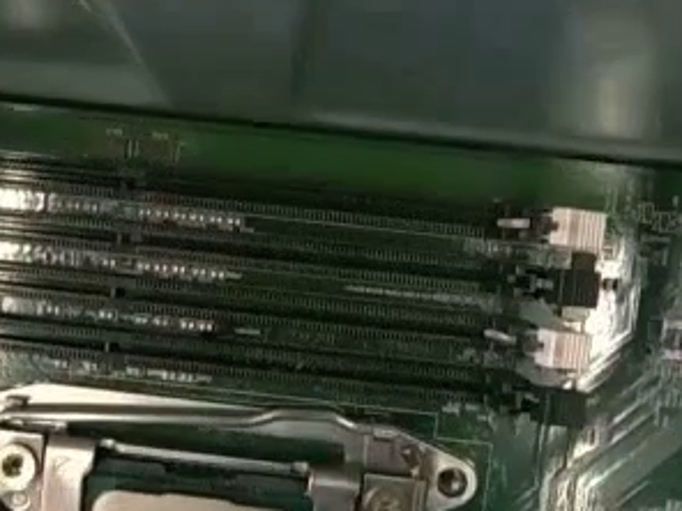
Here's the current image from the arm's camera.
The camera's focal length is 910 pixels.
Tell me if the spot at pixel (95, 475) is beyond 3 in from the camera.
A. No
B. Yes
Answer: B. Yes
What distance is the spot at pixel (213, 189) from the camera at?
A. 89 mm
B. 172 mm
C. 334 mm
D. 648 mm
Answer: B. 172 mm
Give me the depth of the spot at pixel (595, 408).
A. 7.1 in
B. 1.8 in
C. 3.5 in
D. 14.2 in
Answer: A. 7.1 in
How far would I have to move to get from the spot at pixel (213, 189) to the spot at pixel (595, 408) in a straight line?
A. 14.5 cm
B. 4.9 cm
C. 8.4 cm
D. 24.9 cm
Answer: C. 8.4 cm
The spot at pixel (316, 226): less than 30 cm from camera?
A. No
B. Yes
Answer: B. Yes
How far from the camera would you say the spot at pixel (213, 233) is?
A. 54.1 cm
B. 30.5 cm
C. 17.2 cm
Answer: C. 17.2 cm
